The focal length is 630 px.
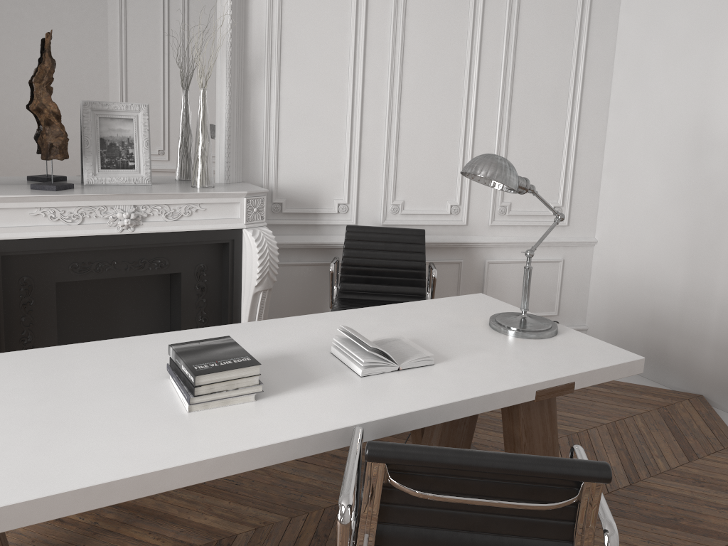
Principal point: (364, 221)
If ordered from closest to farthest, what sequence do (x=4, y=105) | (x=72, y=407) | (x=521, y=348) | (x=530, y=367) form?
(x=72, y=407), (x=530, y=367), (x=521, y=348), (x=4, y=105)

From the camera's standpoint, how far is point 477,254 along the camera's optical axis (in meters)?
4.24

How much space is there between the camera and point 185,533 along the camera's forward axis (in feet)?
7.66

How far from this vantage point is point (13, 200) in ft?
9.18

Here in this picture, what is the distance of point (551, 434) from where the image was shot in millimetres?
2203

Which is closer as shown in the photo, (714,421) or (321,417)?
(321,417)

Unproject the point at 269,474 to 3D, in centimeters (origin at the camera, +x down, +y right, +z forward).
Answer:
(110, -41, 274)

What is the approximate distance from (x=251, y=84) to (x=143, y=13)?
0.69m

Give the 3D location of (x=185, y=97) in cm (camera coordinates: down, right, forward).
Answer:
(-69, -99, 348)

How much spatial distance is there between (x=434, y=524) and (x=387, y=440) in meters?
1.79

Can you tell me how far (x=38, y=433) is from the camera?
60.9 inches

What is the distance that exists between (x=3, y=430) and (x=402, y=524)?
1.00 metres

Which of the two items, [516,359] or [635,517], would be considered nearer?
[516,359]

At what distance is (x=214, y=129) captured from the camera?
3592 mm

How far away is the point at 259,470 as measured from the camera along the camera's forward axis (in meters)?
2.77

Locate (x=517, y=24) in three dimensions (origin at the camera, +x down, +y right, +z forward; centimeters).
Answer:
(-127, 99, 404)

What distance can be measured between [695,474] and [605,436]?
443 mm

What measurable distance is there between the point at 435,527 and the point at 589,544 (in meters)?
0.32

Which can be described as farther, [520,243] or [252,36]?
[520,243]

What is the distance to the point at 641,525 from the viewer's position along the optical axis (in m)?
2.51

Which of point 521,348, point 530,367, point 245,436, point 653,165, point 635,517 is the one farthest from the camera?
point 653,165

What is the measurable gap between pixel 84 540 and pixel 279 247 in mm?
1937

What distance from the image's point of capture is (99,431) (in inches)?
61.7
